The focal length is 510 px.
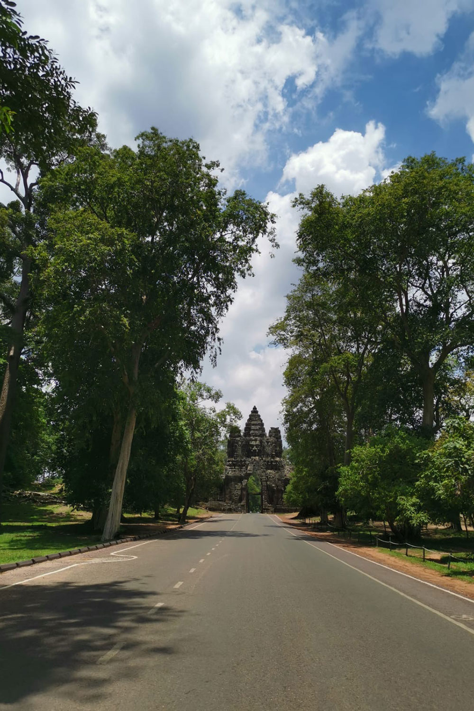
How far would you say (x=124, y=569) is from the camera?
13.5 m

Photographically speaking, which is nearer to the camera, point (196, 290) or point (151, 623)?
point (151, 623)

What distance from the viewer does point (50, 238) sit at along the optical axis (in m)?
25.8

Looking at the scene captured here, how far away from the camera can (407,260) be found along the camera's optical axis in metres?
29.5

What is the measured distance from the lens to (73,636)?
6445 mm

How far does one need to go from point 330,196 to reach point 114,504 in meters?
21.8

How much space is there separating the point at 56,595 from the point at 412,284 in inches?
1050

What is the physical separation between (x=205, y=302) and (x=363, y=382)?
1196 cm

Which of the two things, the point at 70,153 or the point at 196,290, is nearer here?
the point at 70,153

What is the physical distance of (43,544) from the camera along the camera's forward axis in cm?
2031

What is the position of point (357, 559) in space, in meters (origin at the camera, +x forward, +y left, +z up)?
(19.08, -4.55, -7.71)

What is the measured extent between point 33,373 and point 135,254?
1244 cm

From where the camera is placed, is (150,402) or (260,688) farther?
(150,402)

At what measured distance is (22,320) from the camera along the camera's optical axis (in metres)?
29.9

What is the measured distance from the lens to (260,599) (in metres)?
9.58

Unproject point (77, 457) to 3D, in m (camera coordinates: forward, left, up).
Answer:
(29.34, 9.26, -5.91)

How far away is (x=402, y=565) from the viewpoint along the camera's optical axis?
18391 mm

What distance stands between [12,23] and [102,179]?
59.4 feet

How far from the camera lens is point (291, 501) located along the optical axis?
5791 centimetres

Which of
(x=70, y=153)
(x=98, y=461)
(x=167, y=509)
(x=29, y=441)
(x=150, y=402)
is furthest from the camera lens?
(x=167, y=509)

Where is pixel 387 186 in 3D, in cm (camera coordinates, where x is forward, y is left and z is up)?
(2853, -852, 955)

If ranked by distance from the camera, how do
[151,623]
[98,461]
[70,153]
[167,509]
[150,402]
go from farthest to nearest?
[167,509], [98,461], [150,402], [70,153], [151,623]

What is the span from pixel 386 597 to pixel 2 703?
8.28 meters
